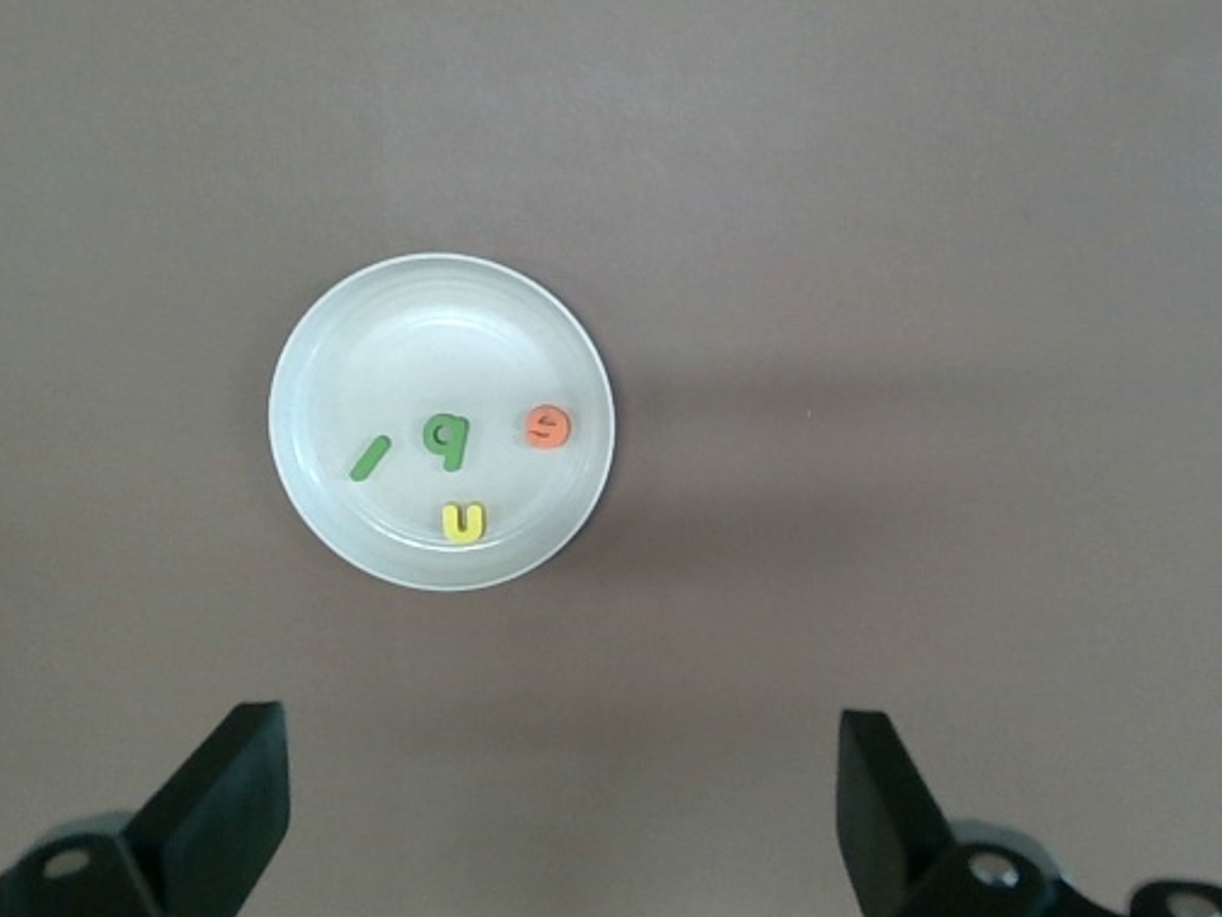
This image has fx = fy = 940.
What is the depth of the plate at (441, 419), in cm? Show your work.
Physical size ≈ 19.7 cm
Opposite edges: (269, 422), (613, 422)
Size in the image = 613 - 269 = 344 px
Distance from the camera = focal length × physical size / size in the image = 940 × 19.7 / 344 = 53.8 cm
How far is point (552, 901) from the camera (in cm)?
61.8
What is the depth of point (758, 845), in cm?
61.0
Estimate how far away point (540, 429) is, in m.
0.556
